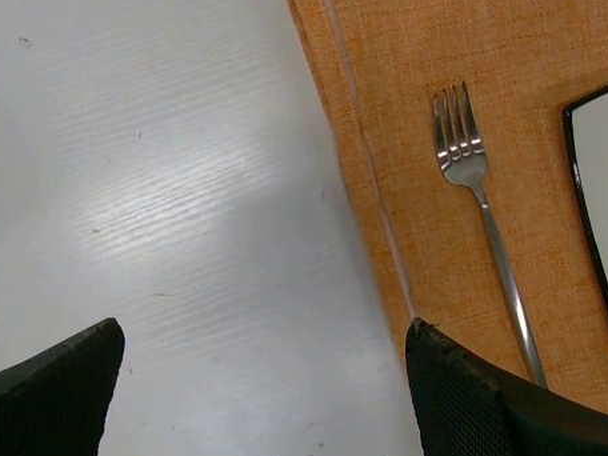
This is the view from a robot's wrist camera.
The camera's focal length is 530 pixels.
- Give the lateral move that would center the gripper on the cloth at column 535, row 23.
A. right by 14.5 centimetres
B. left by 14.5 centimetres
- A
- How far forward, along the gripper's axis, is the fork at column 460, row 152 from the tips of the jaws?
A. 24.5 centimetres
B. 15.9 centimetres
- B
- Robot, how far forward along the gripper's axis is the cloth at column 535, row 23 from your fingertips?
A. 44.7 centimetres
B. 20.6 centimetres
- B
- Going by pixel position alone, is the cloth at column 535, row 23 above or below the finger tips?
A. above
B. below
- A
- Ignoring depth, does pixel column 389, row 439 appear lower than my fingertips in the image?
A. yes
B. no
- A
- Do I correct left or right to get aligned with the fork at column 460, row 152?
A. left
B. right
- B
